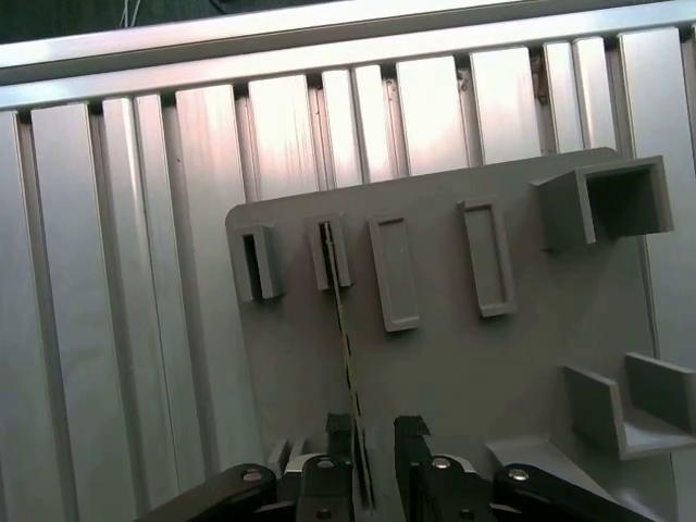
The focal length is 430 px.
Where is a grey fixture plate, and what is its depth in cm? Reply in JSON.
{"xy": [482, 377], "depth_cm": 22.0}
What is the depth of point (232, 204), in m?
0.23
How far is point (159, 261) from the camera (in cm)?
23.1
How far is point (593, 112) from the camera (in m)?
0.23
